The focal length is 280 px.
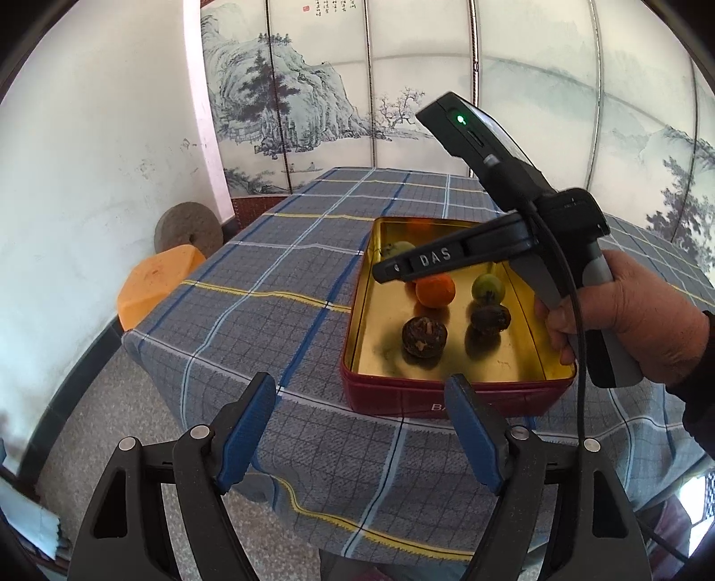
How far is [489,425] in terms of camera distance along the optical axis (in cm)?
7.4

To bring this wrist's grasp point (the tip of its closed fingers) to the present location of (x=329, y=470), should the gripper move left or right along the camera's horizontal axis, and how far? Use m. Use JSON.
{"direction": "left", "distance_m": 0.020}

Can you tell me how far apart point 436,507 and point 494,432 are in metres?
0.117

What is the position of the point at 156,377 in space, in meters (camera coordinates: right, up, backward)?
(-0.225, -0.083, -0.236)

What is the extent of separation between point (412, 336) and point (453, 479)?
120mm

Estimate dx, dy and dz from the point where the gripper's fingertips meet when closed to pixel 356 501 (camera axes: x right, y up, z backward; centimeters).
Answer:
(-0.1, -9.8, -1.8)

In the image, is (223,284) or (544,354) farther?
(223,284)

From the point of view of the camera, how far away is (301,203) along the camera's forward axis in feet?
1.731

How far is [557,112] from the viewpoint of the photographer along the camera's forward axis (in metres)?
0.605

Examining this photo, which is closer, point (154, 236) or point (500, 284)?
point (500, 284)

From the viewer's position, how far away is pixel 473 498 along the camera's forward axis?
0.137 meters

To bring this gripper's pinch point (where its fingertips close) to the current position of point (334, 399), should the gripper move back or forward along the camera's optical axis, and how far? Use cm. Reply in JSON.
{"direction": "forward", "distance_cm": 7.8}

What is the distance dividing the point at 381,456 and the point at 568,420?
16.2cm

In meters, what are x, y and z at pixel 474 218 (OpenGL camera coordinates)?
(0.206, 0.148, -0.441)

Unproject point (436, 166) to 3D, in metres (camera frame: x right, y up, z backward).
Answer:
(0.320, 0.560, -0.999)

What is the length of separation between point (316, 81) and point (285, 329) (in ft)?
4.247

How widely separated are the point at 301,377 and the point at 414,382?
0.105 m

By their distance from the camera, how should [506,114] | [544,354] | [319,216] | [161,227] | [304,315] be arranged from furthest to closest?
[161,227] → [506,114] → [319,216] → [304,315] → [544,354]

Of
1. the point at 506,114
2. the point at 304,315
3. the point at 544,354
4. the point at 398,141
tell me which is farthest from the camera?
the point at 398,141

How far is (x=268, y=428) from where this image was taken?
0.613 ft

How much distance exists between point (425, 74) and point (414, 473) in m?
1.188

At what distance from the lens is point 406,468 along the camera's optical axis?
160mm

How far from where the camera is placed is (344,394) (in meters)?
0.212

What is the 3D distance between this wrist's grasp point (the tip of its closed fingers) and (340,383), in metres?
0.096

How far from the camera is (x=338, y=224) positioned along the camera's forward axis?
438 millimetres

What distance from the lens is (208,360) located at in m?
0.237

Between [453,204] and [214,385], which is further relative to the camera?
[453,204]
